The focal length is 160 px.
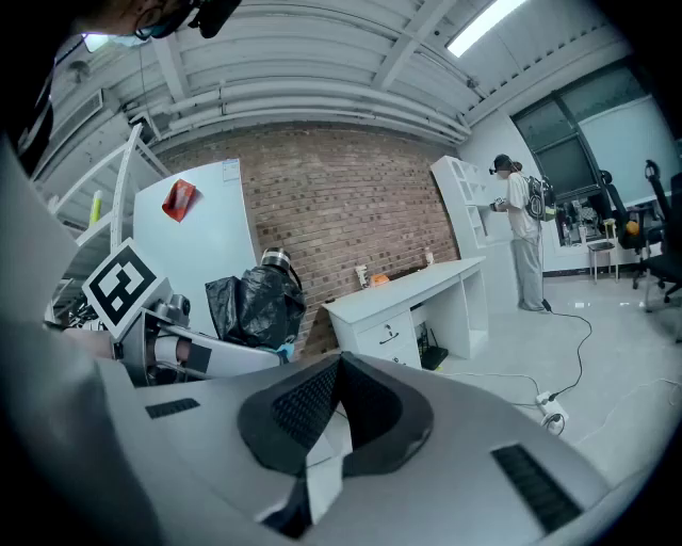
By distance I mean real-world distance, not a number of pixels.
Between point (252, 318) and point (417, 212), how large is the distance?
182.2 centimetres

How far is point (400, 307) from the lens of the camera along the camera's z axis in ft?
2.477

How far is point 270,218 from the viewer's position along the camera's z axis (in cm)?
110.2

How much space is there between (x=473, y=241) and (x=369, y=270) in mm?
1286

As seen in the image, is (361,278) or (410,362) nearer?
(410,362)

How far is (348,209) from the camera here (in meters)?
1.311

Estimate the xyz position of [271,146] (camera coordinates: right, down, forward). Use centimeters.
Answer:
(-61.0, -110.6, 111.1)

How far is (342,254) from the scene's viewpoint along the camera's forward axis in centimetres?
126.8

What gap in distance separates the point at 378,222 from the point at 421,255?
1.855ft

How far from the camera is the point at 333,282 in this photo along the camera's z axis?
122.8 cm

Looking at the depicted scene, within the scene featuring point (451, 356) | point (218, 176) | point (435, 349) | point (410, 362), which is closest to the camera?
point (218, 176)

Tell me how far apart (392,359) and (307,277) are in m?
0.784

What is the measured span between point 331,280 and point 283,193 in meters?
0.785

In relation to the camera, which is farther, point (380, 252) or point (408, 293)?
point (380, 252)

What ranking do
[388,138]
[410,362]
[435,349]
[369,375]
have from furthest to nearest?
[388,138]
[435,349]
[410,362]
[369,375]

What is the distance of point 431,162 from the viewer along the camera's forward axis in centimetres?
173.6

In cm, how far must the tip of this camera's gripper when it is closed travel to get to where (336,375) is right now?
1.8

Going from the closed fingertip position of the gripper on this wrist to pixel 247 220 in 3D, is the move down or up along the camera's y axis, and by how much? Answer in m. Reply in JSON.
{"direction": "up", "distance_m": 0.256}

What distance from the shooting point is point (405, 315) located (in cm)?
76.4

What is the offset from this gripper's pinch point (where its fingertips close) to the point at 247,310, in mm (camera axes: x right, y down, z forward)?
(-82, -18, 32)

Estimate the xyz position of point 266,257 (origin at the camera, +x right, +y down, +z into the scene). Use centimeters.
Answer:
(-10.0, -2.2, 20.3)

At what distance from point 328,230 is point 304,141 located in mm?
913

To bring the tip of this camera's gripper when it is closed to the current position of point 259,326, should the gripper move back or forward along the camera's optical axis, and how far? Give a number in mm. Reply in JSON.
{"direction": "forward", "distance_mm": 34}

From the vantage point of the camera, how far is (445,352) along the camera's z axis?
1.116 m

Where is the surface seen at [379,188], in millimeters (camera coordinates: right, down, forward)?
(371, -835, 1430)

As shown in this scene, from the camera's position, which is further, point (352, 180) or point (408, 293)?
point (352, 180)

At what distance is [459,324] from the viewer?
0.999 meters
